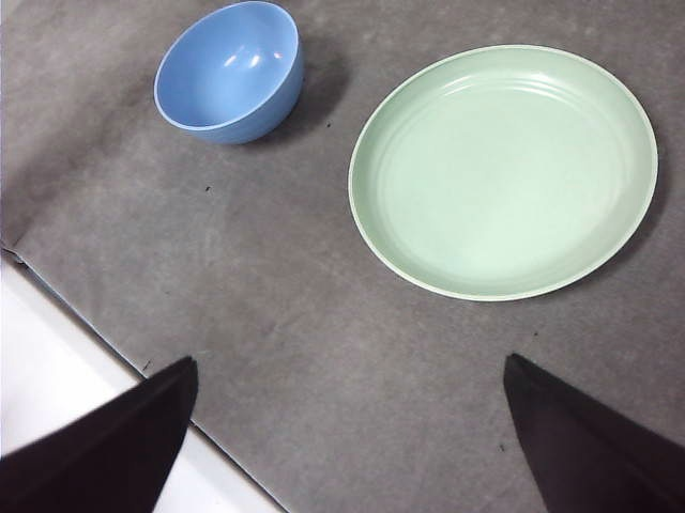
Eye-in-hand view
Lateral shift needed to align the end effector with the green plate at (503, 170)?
4.3 inches to the right
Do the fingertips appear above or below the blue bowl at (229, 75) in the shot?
below
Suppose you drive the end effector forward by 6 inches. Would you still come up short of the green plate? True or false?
true
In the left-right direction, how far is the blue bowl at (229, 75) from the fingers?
4.6 inches to the left
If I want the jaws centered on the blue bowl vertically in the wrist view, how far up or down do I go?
2.6 inches up
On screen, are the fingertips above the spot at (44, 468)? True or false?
true
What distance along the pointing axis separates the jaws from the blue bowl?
about 15.4 inches
